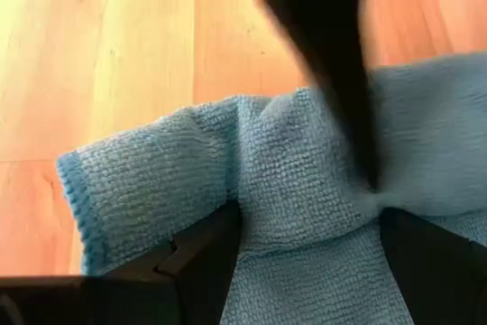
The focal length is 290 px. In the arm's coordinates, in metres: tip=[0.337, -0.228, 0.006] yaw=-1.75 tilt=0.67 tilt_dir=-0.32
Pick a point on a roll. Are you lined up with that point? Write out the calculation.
Roll: pixel (111, 208)
Where the gripper would land, going straight down: (310, 216)
Error right in the picture ≈ -0.064 m
Error up in the picture ≈ 0.000 m
Picture right, in the arm's axes = (cos(yaw), sin(yaw)) = (cos(-1.75), sin(-1.75)) = (-0.178, -0.984)
Picture up, in the arm's axes = (-sin(yaw), cos(yaw)) = (0.984, -0.178)
Move = error right × picture right + error up × picture up = -0.064 × (-0.178, -0.984) + 0.000 × (0.984, -0.178) = (0.011, 0.063) m
New position = tip + move = (0.337, -0.228) + (0.011, 0.063) = (0.348, -0.165) m
Length of the move = √(0.011² + 0.063²) = 0.064 m
Lined up (within 0.02 m)? 0.064 ≥ 0.02, so no
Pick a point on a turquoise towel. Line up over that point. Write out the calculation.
Turquoise towel: pixel (304, 208)
Where the gripper would land, going straight down: (310, 216)
Error right in the picture ≈ -0.004 m
Error up in the picture ≈ 0.001 m
Picture right, in the arm's axes = (cos(yaw), sin(yaw)) = (cos(-1.75), sin(-1.75)) = (-0.178, -0.984)
Picture up, in the arm's axes = (-sin(yaw), cos(yaw)) = (0.984, -0.178)
Move = error right × picture right + error up × picture up = -0.004 × (-0.178, -0.984) + 0.001 × (0.984, -0.178) = (0.002, 0.004) m
New position = tip + move = (0.337, -0.228) + (0.002, 0.004) = (0.339, -0.224) m
Length of the move = √(0.002² + 0.004²) = 0.004 m
Lined up to begin with (within 0.02 m)? 0.004 < 0.02, so yes
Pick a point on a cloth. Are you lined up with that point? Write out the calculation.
Cloth: pixel (376, 190)
Where the gripper would land, going straight down: (310, 216)
Error right in the picture ≈ 0.022 m
Error up in the picture ≈ 0.008 m
Picture right, in the arm's axes = (cos(yaw), sin(yaw)) = (cos(-1.75), sin(-1.75)) = (-0.178, -0.984)
Picture up, in the arm's axes = (-sin(yaw), cos(yaw)) = (0.984, -0.178)
Move = error right × picture right + error up × picture up = 0.022 × (-0.178, -0.984) + 0.008 × (0.984, -0.178) = (0.004, -0.023) m
New position = tip + move = (0.337, -0.228) + (0.004, -0.023) = (0.341, -0.251) m
Length of the move = √(0.004² + (-0.023)²) = 0.023 m
Lined up (within 0.02 m)? 0.023 ≥ 0.02, so no
